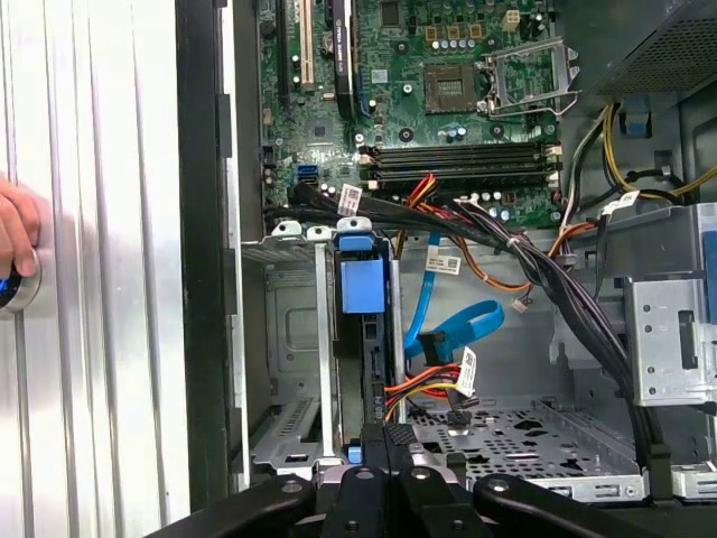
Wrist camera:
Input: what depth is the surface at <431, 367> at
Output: 24.4 cm
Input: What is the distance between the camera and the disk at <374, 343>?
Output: 23.2 cm
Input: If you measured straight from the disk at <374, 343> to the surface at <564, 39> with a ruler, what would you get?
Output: 31.5 cm
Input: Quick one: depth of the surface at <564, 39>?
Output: 36.8 cm
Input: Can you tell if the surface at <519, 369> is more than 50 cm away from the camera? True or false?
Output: false
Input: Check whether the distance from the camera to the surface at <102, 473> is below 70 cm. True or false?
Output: true
